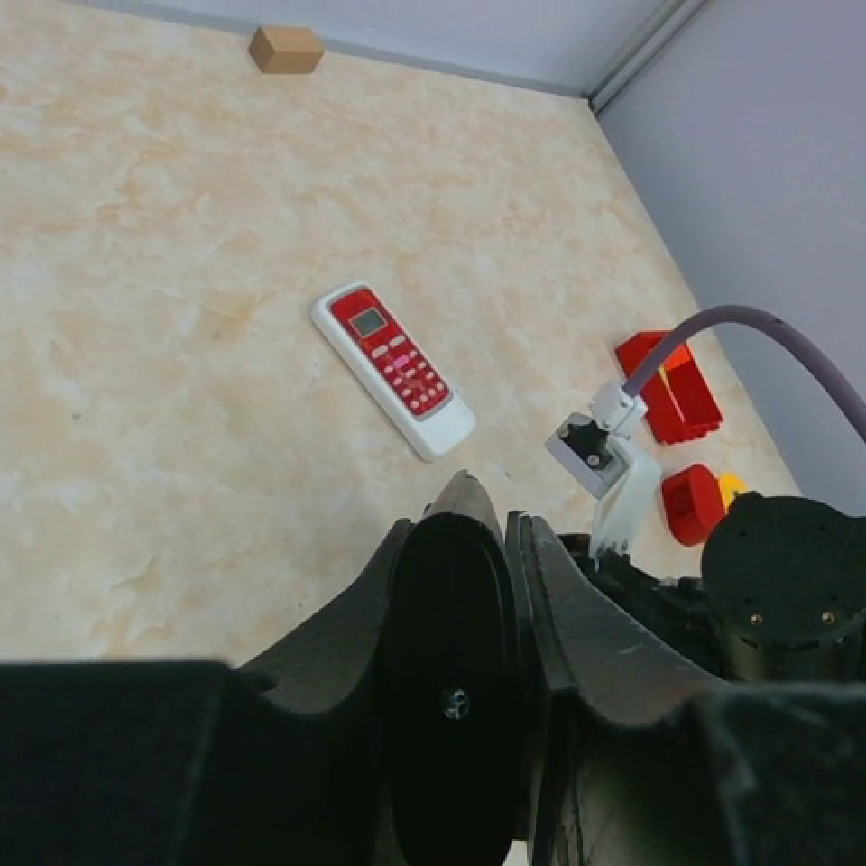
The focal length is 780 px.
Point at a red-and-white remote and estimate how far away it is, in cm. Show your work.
Pixel: (396, 370)
Edge pixels: (332, 293), (455, 444)
Span in the image = √((455 - 332)² + (444 - 293)²) = 195 px
Physical span ≈ 13.2 cm
Depth = focal length · physical span / span in the image = 780 · 13.2 / 195 = 52.8 cm
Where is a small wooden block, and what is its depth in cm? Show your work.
Pixel: (284, 46)
Edge pixels: (249, 49), (322, 49)
Span in the image = 322 - 249 = 73 px
Physical span ≈ 5.5 cm
Depth = focal length · physical span / span in the image = 780 · 5.5 / 73 = 58.8 cm
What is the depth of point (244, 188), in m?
0.54
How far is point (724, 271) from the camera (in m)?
0.88
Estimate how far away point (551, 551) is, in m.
0.13
